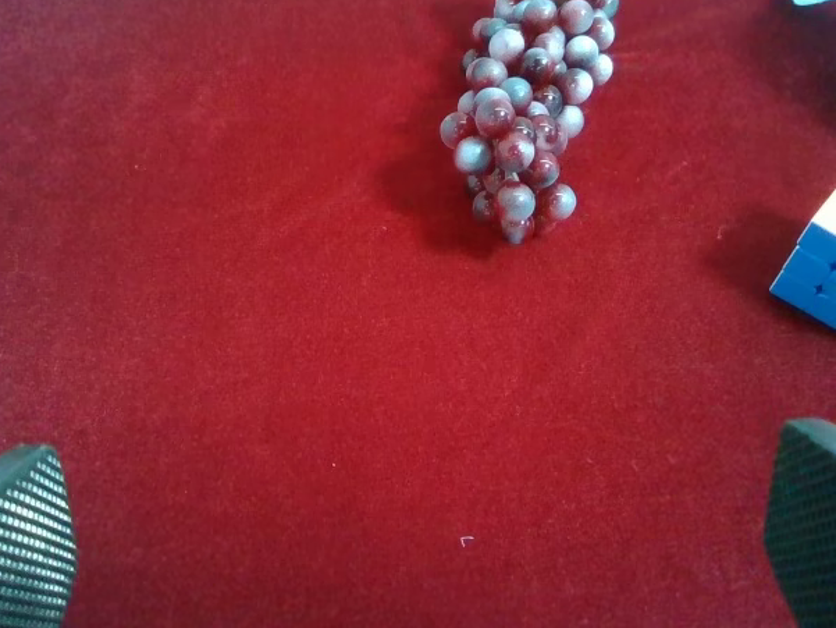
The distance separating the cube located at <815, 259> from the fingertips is 328 mm.
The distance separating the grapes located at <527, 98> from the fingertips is 320 mm.
